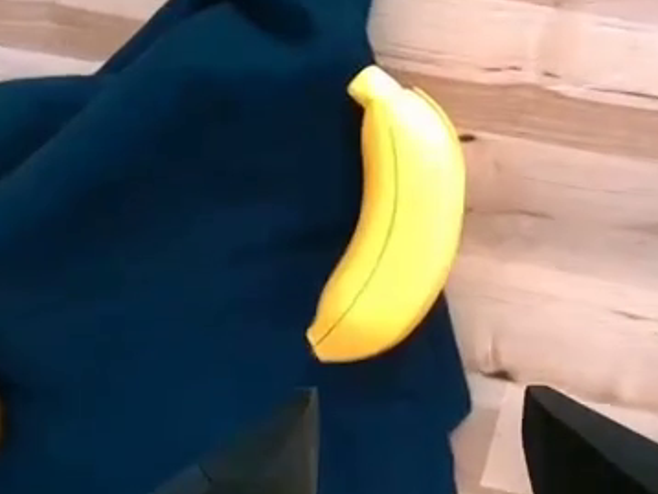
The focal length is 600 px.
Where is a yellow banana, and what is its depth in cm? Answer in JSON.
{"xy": [394, 217], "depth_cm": 18.7}
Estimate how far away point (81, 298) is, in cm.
22.2
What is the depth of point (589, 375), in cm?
22.3
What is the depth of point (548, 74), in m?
0.203
